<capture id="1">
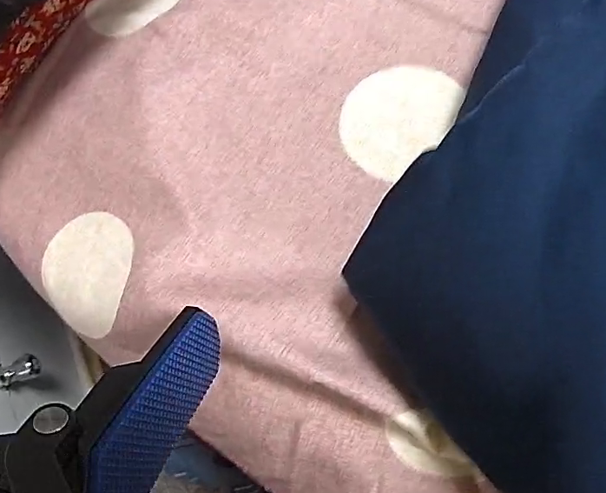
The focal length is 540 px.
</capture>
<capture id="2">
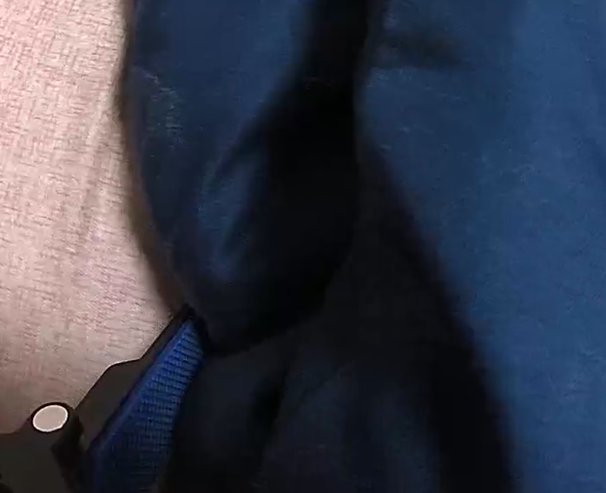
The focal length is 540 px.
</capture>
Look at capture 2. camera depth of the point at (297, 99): 0.094m
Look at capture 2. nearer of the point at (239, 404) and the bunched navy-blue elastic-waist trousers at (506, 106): The bunched navy-blue elastic-waist trousers at (506, 106)
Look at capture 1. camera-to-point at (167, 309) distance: 0.252m
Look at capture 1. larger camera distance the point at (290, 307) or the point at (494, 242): The point at (290, 307)
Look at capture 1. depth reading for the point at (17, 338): 0.799m
